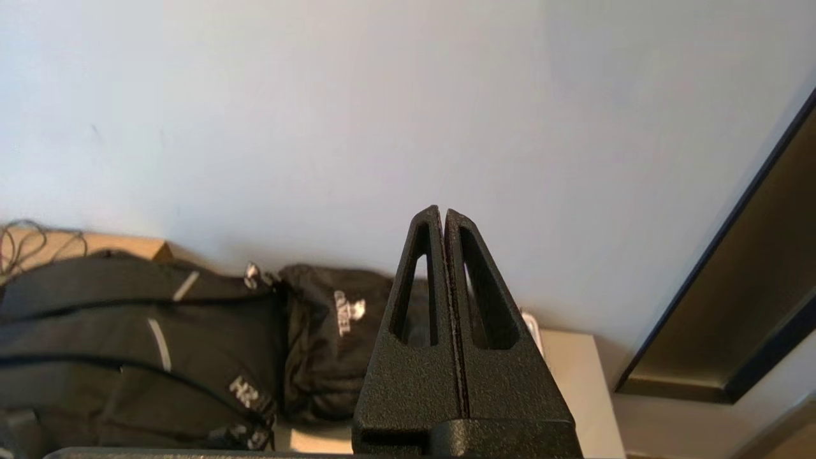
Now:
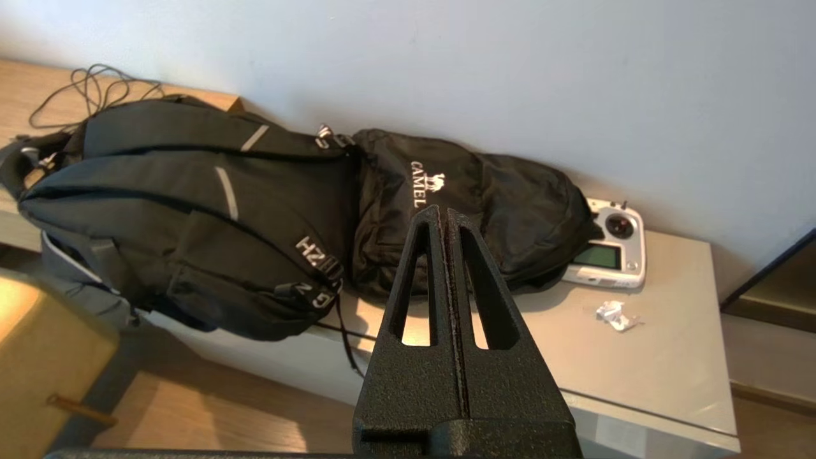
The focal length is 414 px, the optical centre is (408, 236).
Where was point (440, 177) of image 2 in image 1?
[361, 304]
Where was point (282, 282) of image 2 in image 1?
[215, 427]
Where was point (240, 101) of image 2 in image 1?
[166, 245]
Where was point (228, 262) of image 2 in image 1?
[160, 415]
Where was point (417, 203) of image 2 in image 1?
[342, 332]
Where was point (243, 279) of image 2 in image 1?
[175, 430]
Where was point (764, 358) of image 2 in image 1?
[663, 427]
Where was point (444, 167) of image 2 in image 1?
[364, 295]
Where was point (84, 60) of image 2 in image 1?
[2, 215]
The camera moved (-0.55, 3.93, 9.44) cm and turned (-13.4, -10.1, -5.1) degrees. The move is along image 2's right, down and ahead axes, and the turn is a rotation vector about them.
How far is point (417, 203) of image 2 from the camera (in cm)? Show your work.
Same point in image 1: (342, 332)
Lens distortion: small
With the camera's turn undone = (342, 332) rotated by (13.4, 10.1, 5.1) degrees = (413, 230)
Shift in y = 230 - 203 = 27 px
Pixels from centre = 230 - 236 = -6 px
Depth = (focal length × move down - pixels from centre × move ahead) / shift = (414 × 3.93 - (-6) × 9.44) / 27 = (1627.02 - (-56.64)) / 27 = 1683.66 / 27 = 62.4 cm
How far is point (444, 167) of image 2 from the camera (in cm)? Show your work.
Same point in image 1: (364, 295)
Lens distortion: small
With the camera's turn undone = (364, 295) rotated by (13.4, 10.1, 5.1) degrees = (437, 197)
Shift in y = 197 - 167 = 30 px
Pixels from centre = 197 - 236 = -39 px
Depth = (focal length × move down - pixels from centre × move ahead) / shift = (414 × 3.93 - (-39) × 9.44) / 30 = (1627.02 - (-368.16)) / 30 = 1995.18 / 30 = 66.5 cm
